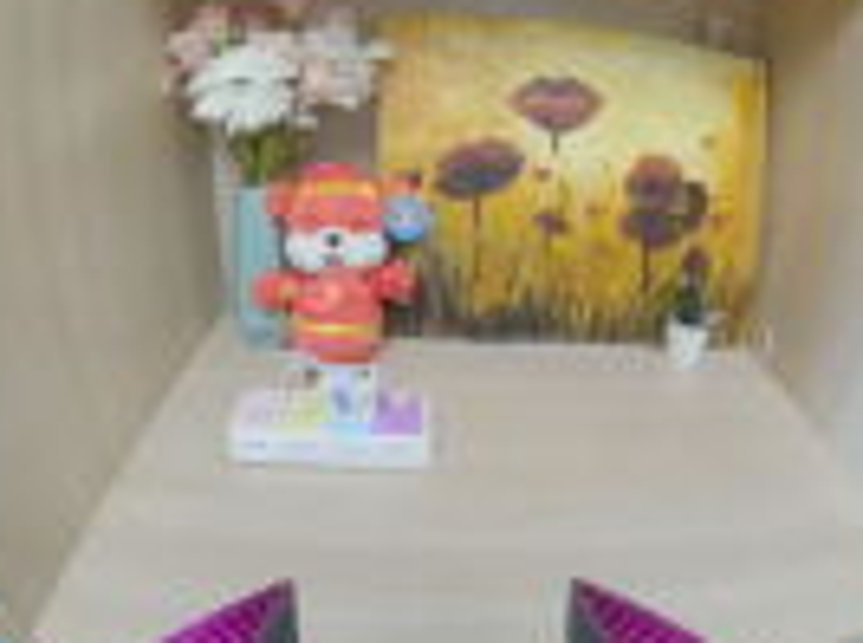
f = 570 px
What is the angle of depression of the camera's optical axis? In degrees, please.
26 degrees
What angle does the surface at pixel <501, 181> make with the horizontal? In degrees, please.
78 degrees
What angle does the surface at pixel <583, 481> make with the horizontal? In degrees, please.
0 degrees
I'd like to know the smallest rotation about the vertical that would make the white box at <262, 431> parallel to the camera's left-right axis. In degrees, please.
0 degrees
